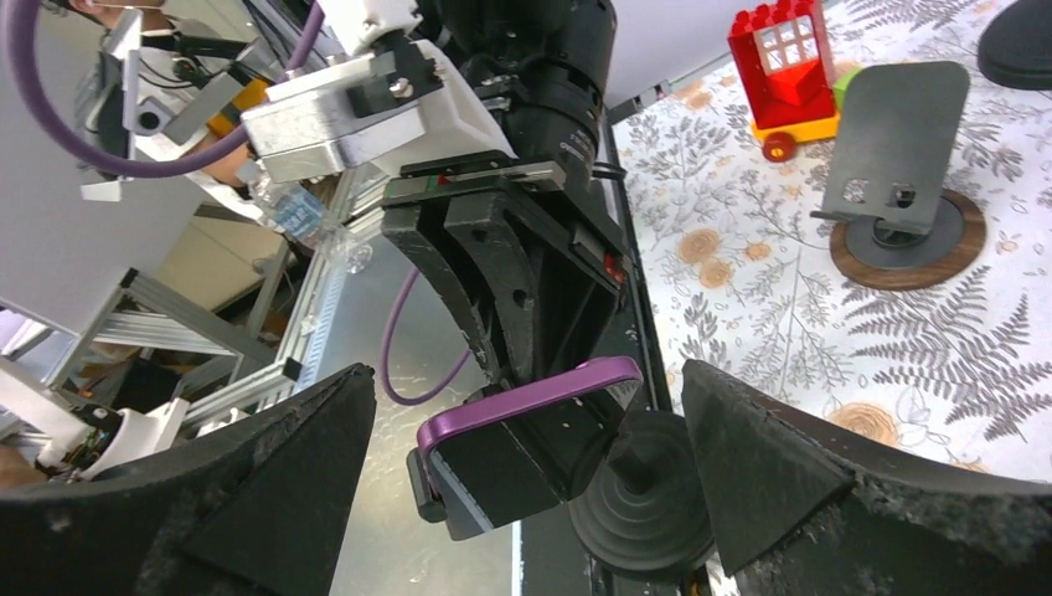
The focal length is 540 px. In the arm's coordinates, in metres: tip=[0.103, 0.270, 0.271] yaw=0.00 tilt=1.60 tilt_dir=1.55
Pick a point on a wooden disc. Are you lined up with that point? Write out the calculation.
Wooden disc: pixel (918, 278)
Going straight down, the gripper lands at: (547, 387)
Gap right in the image ~ 0.150 m
Gap up in the image ~ 0.168 m
Image right, in the arm's axes = (cos(yaw), sin(yaw)) = (cos(0.00), sin(0.00)) = (1.000, 0.000)
Image up, in the arm's axes = (-sin(yaw), cos(yaw)) = (0.000, 1.000)
Move = gap right * image right + gap up * image up = 0.150 * (1.000, 0.000) + 0.168 * (0.000, 1.000) = (0.150, 0.168) m
New position = tip + move = (0.103, 0.270) + (0.150, 0.168) = (0.253, 0.438) m
Length of the move = sqrt(0.150**2 + 0.168**2) = 0.225 m
Lined up (within 0.02 m)? 0.225 >= 0.02, so no
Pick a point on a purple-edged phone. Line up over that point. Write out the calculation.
Purple-edged phone: pixel (512, 447)
Going straight down, the gripper lands at: (547, 387)
Gap right in the image ~ -0.021 m
Gap up in the image ~ -0.008 m
Image right, in the arm's axes = (cos(yaw), sin(yaw)) = (cos(0.00), sin(0.00)) = (1.000, 0.000)
Image up, in the arm's axes = (-sin(yaw), cos(yaw)) = (0.000, 1.000)
Move = gap right * image right + gap up * image up = -0.021 * (1.000, 0.000) + (-0.008) * (0.000, 1.000) = (-0.021, -0.008) m
New position = tip + move = (0.103, 0.270) + (-0.021, -0.008) = (0.082, 0.262) m
Length of the move = sqrt((-0.021)**2 + (-0.008)**2) = 0.022 m
Lined up before moving (within 0.02 m)? 0.022 >= 0.02, so no
